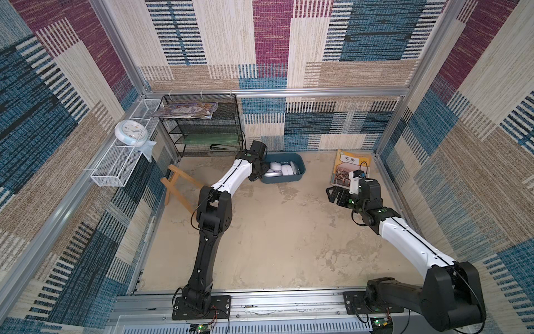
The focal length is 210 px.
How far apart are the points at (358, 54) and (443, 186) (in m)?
0.615
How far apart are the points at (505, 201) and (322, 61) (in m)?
0.751
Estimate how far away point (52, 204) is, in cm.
55.1
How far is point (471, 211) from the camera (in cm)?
69.3
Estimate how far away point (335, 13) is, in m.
0.736
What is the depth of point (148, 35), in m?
0.777
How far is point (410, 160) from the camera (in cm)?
99.0
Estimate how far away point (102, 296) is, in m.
0.710
